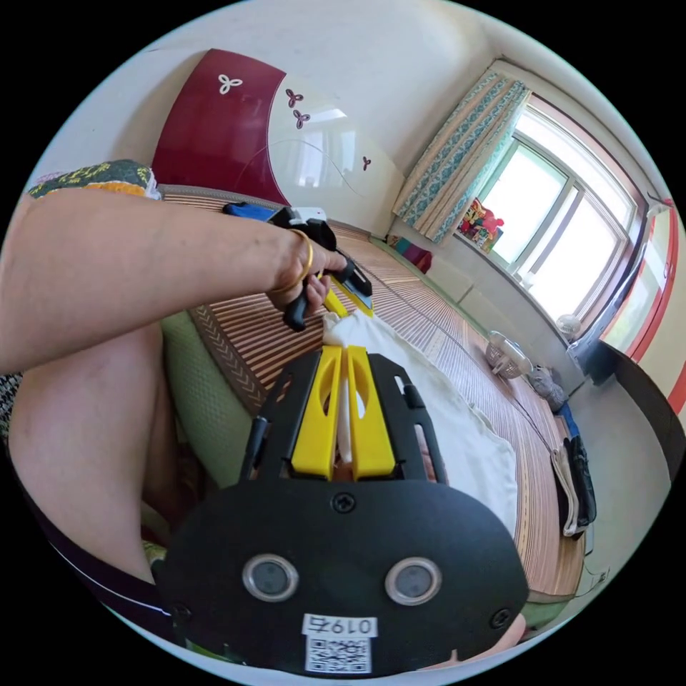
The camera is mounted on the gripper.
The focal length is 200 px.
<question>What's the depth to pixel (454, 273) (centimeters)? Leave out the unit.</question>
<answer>222</answer>
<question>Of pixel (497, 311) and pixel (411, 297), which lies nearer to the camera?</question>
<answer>pixel (411, 297)</answer>
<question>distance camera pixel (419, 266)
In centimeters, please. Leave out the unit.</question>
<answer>241</answer>
